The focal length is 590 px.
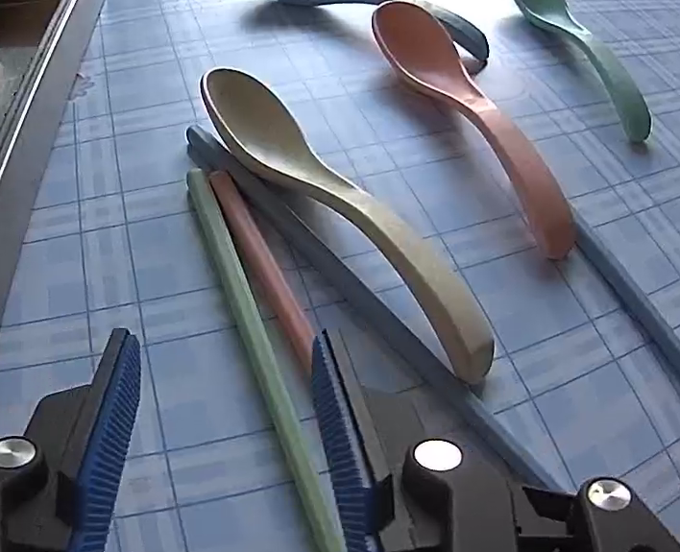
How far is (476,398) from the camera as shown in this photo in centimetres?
16.2

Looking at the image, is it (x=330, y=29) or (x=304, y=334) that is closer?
(x=304, y=334)

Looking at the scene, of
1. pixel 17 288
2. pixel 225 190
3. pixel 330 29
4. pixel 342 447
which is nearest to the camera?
pixel 342 447

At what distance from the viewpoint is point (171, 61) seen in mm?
259

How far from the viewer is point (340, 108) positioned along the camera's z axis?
0.245 m

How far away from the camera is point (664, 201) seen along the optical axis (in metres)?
0.227

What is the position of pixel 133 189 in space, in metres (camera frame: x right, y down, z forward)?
(-0.075, -0.031, 0.205)

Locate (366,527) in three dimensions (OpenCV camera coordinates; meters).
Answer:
(0.005, 0.035, 0.077)

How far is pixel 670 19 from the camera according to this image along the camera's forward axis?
0.349 metres

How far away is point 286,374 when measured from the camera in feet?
0.546

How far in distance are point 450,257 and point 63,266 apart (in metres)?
0.130

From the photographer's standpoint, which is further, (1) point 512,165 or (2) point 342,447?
(1) point 512,165

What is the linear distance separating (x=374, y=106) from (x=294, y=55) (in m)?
0.054

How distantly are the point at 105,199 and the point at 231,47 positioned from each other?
0.377 feet

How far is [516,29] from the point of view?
0.307 metres

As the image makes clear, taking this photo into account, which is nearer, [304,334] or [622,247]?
[304,334]

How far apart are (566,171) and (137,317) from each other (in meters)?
0.176

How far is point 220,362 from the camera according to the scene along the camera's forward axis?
0.546 feet

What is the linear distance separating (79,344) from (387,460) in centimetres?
11.3

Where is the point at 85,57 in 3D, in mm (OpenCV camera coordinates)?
(-124, -108, 258)

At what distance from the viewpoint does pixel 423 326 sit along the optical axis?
0.593 feet

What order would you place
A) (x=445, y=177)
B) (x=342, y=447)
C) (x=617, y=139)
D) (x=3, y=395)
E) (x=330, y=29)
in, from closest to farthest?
(x=342, y=447) < (x=3, y=395) < (x=445, y=177) < (x=617, y=139) < (x=330, y=29)

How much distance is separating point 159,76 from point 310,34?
0.082 meters
